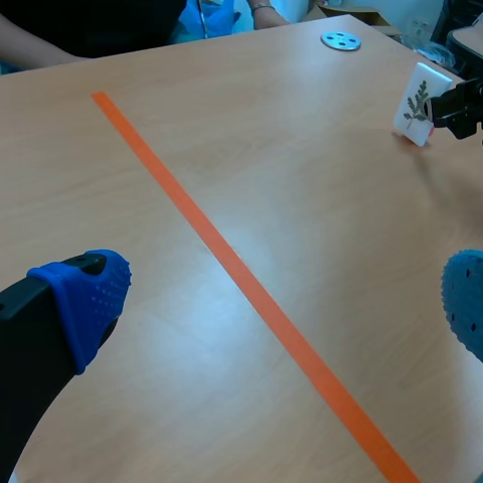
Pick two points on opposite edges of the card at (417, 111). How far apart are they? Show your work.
True size: about 9.0 cm
Opposite edges: (407, 136), (435, 70)
Size in pixels = sqrt((435 - 407)^2 + (136 - 70)^2) = 72 px
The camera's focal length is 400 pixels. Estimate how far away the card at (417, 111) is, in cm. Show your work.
Distance = focal length * true size / size in pixels = 400 * 9.0 / 72 = 50.0 cm
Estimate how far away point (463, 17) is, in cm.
203.6
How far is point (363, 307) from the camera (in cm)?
37.2
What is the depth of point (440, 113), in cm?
47.7
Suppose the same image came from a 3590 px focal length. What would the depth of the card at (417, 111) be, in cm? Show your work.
Distance = focal length * true size / size in pixels = 3590 * 9.0 / 72 = 448.8 cm
